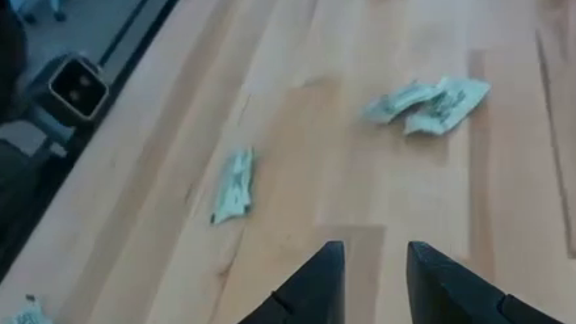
- side shift to align with the loose sachets at (427, 102) (cm; positive means left): -4.2
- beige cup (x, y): not in this picture
